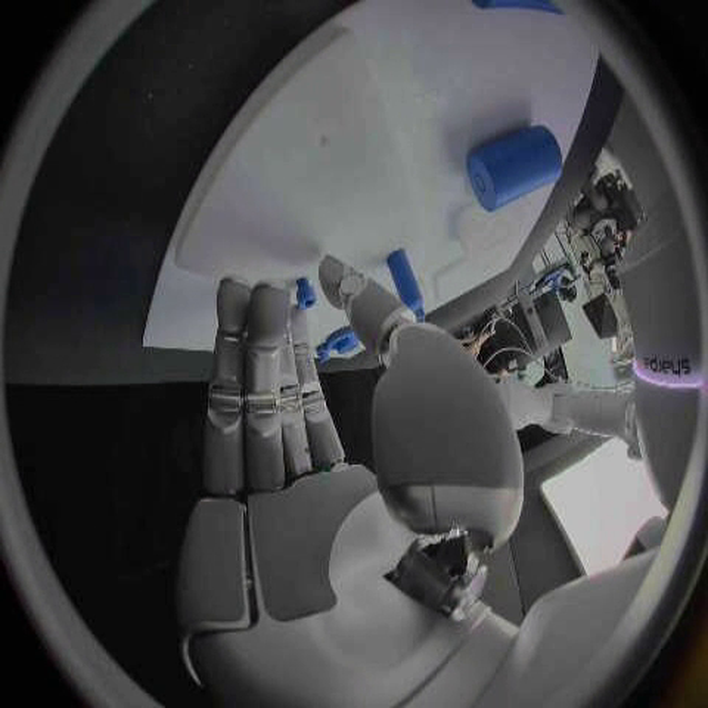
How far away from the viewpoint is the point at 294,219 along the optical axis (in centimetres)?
9.2

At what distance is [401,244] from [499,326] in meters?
1.415

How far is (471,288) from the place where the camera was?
1.074 feet

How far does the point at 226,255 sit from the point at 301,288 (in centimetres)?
5.2

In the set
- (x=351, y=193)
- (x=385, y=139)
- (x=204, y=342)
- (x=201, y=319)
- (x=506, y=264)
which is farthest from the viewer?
(x=506, y=264)

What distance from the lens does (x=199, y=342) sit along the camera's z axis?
0.529 ft

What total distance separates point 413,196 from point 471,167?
0.040 m

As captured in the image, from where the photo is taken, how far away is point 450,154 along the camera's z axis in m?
0.082

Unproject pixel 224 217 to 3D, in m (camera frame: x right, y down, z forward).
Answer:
(-0.058, -0.050, 0.073)

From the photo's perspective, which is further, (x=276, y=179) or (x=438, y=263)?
(x=438, y=263)

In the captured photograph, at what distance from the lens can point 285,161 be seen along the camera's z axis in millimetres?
65

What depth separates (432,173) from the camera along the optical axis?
0.092 m

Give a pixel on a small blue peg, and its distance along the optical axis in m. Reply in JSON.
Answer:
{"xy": [401, 279], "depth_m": 0.134}

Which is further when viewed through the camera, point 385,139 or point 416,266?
point 416,266

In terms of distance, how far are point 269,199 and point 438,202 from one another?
0.110m

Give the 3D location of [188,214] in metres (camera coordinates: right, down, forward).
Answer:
(-0.072, -0.050, 0.062)

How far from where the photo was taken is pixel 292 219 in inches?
3.60

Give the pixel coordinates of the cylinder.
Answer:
(514, 165)

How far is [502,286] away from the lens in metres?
0.421
